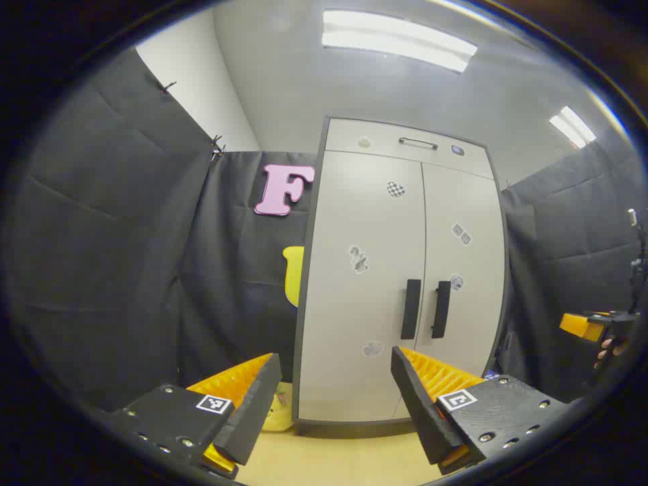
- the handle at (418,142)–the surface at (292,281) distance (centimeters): 83
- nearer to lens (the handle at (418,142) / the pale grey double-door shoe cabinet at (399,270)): pale grey double-door shoe cabinet
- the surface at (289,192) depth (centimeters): 115
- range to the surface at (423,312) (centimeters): 46
